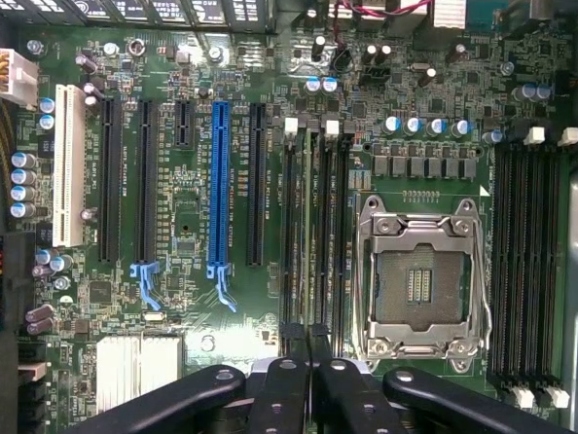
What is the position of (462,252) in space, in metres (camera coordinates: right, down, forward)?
(0.101, 0.021, 0.221)

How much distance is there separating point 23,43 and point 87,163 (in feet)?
0.251

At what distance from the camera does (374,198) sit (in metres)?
0.223

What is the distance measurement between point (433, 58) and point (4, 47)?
0.794 ft

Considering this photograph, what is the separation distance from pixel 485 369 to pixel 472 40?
0.196 metres

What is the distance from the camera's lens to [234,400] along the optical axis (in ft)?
0.302

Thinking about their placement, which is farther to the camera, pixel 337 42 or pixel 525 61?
pixel 525 61

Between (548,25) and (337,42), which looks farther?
(548,25)

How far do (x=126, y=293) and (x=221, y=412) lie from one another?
5.90 inches

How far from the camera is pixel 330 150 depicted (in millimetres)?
218

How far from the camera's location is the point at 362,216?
0.222m

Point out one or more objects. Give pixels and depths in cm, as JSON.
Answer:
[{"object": "CPU socket", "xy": [422, 283], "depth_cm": 22.3}]

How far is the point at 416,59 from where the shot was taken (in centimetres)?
22.4

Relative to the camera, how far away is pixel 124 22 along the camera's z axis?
21.2 cm

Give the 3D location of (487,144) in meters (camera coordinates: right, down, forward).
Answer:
(0.118, -0.043, 0.226)

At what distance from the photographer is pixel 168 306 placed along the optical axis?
0.721 feet

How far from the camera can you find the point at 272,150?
220 mm
